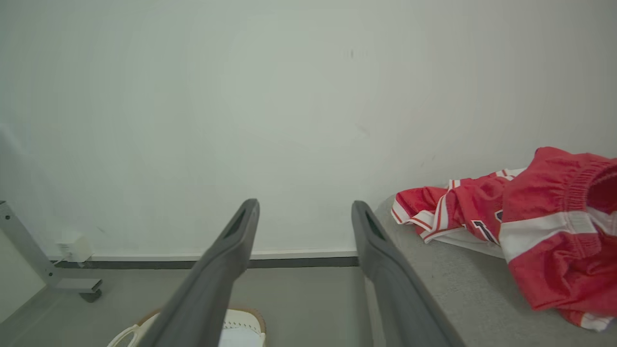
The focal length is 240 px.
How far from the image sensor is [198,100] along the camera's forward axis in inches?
22.33

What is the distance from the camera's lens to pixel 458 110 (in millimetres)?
505

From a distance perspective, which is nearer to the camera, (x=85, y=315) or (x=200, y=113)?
(x=200, y=113)

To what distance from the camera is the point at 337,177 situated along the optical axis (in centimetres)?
61.8

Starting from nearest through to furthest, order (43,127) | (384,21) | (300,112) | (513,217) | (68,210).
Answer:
(513,217)
(384,21)
(300,112)
(43,127)
(68,210)

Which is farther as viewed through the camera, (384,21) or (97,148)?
(97,148)

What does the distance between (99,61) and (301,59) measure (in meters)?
0.491

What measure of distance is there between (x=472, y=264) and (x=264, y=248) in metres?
0.603

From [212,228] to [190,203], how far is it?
10.5 cm

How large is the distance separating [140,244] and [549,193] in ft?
3.390

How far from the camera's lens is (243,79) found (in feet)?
1.745

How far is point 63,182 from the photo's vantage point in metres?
0.743

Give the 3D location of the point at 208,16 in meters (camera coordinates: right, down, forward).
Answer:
(-0.197, -0.367, 0.481)

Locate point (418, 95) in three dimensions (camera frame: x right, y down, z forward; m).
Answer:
(0.251, -0.212, 0.502)

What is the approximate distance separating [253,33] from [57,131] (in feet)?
2.126

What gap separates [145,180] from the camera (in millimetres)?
696

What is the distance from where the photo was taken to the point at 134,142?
641 millimetres

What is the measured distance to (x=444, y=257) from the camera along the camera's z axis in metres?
0.298

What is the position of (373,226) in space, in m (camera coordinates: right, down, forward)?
(0.028, 0.014, 0.095)

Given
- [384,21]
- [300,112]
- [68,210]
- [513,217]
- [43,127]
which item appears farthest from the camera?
[68,210]

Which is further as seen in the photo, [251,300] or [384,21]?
[251,300]

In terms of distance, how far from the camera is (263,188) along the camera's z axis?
66.2 cm

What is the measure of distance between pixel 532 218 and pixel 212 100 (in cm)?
61.0
